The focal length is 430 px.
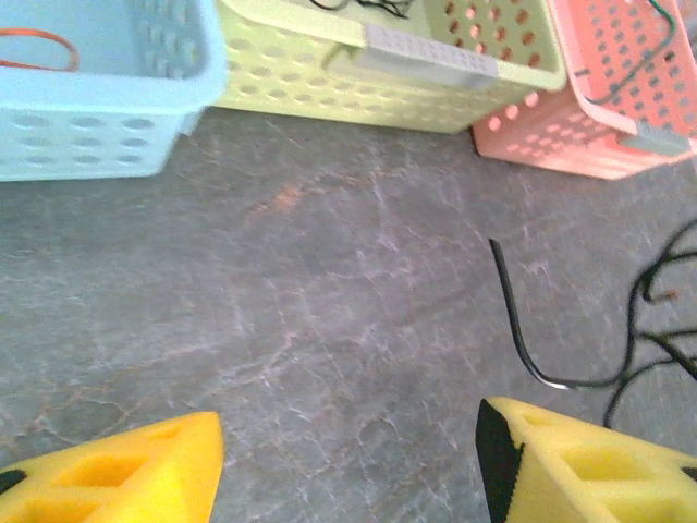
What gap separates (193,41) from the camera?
13.7cm

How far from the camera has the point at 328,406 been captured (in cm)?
21.2

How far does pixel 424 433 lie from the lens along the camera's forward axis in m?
0.237

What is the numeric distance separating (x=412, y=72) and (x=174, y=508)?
18.3 cm

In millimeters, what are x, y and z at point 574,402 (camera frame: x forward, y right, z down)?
(308, 168, 102)

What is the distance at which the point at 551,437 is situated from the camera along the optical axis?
7.2 cm

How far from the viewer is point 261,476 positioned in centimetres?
18.8

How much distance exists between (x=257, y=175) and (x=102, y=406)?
0.412ft

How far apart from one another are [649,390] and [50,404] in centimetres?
42.7

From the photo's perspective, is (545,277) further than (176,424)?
Yes

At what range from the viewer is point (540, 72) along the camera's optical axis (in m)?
0.229

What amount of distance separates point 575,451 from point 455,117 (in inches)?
9.50

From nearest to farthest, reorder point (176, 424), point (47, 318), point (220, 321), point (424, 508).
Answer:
point (176, 424), point (47, 318), point (220, 321), point (424, 508)

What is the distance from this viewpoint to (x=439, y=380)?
251mm

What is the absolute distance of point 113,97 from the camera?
11.0 cm

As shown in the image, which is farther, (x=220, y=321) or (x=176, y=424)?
(x=220, y=321)

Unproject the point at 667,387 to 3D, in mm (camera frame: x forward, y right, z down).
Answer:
(378, 289, 111)
